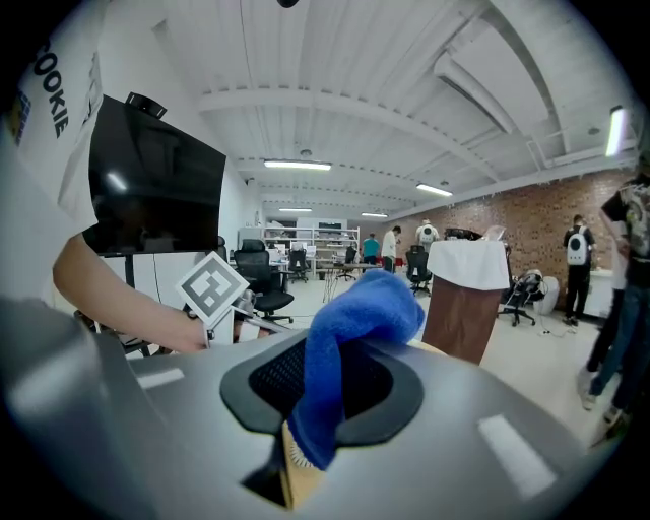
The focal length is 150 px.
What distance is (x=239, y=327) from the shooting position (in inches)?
6.05

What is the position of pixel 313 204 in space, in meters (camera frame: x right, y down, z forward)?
(-0.420, -1.576, 4.708)

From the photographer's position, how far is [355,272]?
486.5 centimetres

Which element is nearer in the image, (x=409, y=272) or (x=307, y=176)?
(x=409, y=272)

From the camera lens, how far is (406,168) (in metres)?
3.02

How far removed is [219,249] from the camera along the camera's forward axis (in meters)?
2.03

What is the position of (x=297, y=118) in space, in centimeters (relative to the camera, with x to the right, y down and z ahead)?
(-43.2, -199.6, 178.6)

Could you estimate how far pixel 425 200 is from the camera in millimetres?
4762

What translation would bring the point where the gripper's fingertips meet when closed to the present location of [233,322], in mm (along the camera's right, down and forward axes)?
(-94, 21, 36)

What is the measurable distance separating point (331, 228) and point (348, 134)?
2876 millimetres

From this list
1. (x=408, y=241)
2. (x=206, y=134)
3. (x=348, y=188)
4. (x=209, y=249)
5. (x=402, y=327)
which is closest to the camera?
(x=402, y=327)

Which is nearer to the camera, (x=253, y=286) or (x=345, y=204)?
(x=253, y=286)

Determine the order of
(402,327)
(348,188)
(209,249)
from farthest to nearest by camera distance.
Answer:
1. (348,188)
2. (209,249)
3. (402,327)

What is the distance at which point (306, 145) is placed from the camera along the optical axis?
2.48 m

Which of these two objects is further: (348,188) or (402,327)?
(348,188)

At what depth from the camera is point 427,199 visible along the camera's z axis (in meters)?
4.67

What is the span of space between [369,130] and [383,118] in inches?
18.62

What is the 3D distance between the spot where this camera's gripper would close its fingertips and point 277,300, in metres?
1.71

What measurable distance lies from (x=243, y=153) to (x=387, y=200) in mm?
4412

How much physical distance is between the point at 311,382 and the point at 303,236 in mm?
4804

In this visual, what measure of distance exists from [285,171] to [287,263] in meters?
2.26

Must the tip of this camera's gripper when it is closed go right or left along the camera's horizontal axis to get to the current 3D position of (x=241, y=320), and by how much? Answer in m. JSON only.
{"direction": "left", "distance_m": 0.094}

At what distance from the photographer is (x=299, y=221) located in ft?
15.43

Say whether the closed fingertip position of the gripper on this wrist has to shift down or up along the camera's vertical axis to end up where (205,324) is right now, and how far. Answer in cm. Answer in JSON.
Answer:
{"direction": "down", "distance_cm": 2.2}

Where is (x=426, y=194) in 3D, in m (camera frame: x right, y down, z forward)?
(3.250, -1.956, 4.305)

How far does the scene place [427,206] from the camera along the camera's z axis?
446.6 centimetres

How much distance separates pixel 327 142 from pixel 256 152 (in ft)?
4.67
